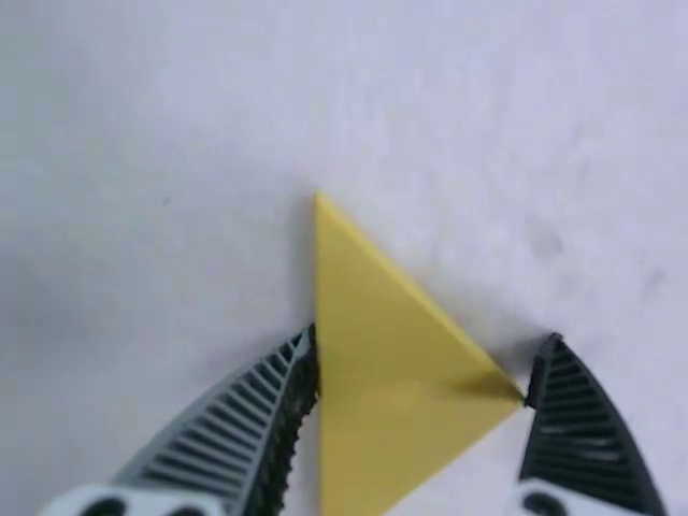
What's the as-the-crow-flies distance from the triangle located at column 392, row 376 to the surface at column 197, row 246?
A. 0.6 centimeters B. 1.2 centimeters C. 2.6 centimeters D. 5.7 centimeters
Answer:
D.
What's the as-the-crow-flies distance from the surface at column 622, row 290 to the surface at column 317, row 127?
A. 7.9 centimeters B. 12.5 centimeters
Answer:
A.
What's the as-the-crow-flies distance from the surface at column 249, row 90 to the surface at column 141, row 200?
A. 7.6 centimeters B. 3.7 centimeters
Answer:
B.
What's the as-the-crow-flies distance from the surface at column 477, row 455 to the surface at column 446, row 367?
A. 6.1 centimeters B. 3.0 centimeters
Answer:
B.
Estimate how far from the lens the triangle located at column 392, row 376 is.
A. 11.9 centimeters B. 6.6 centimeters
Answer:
A.
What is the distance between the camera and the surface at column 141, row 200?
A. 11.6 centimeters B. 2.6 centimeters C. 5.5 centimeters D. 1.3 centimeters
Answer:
A.
